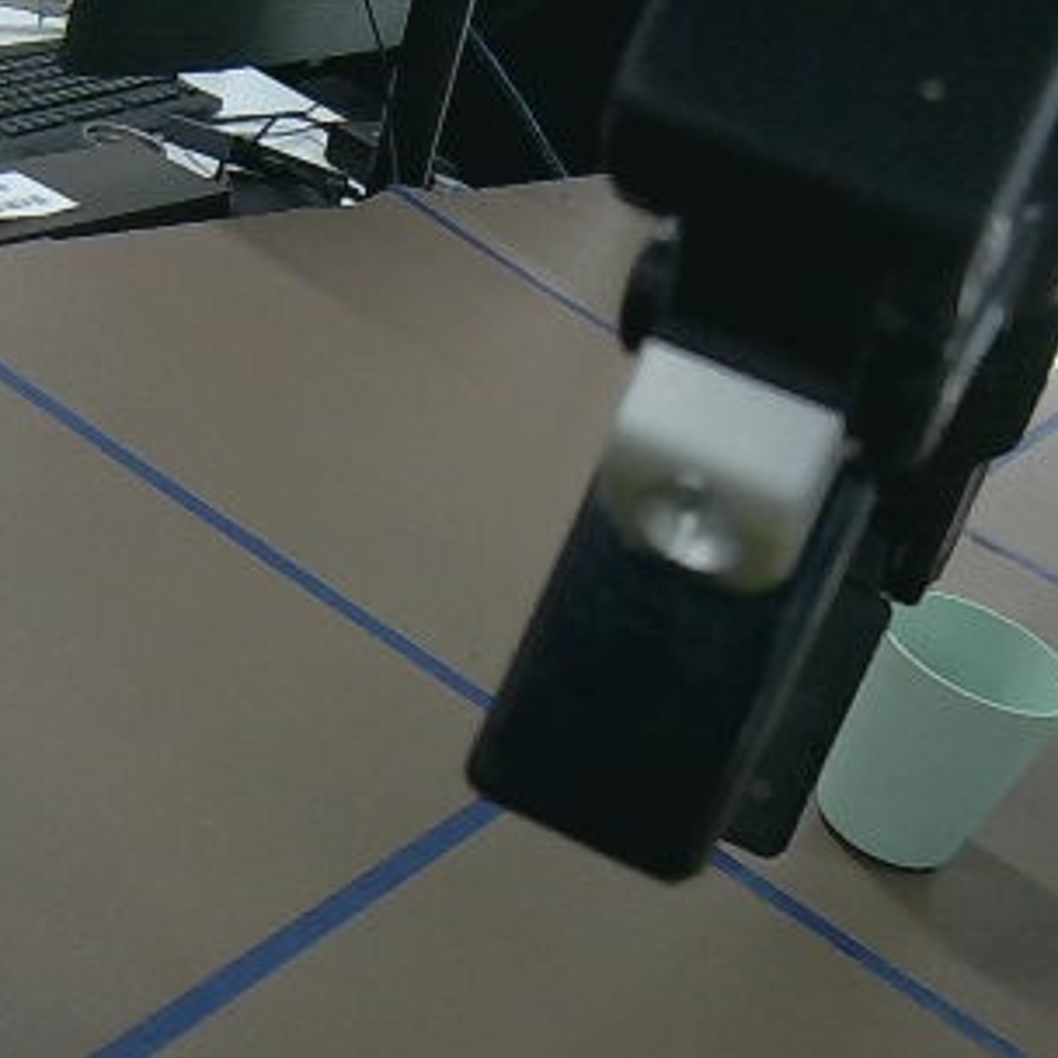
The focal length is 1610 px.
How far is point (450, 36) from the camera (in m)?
1.108
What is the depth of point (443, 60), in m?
1.116
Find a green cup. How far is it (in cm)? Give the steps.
Location: (934, 788)
Edges: (884, 862), (1005, 619)
Apparent size = √((1005 - 884)² + (862 - 619)²) = 271 px
True size ≈ 10.4 cm
Depth = focal length × true size / apparent size = 1610 × 10.4 / 271 = 61.8 cm
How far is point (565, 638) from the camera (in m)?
0.133
